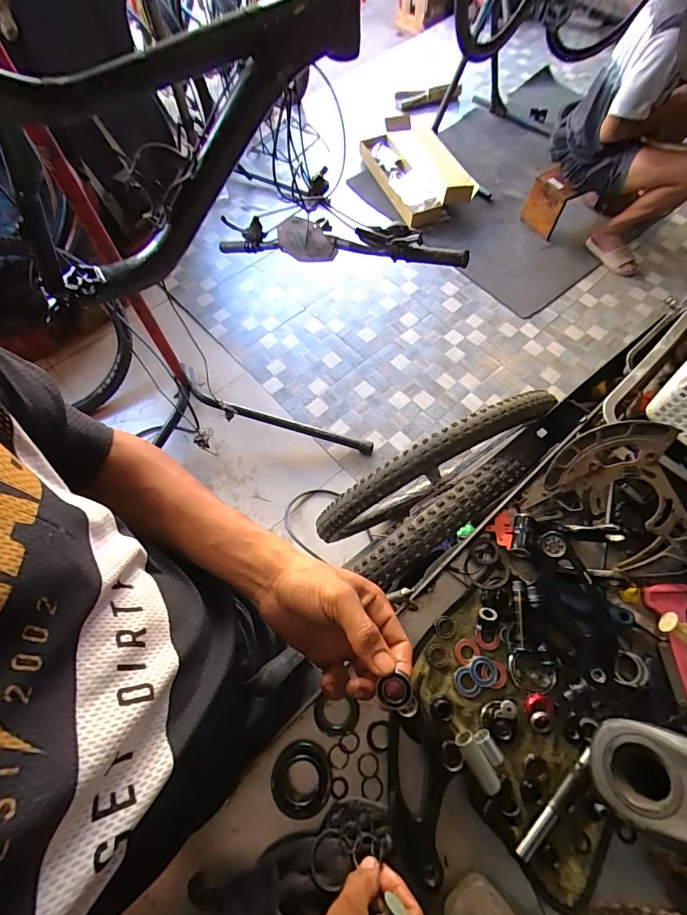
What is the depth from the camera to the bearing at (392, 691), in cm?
28.8
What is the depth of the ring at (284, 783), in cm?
40.9
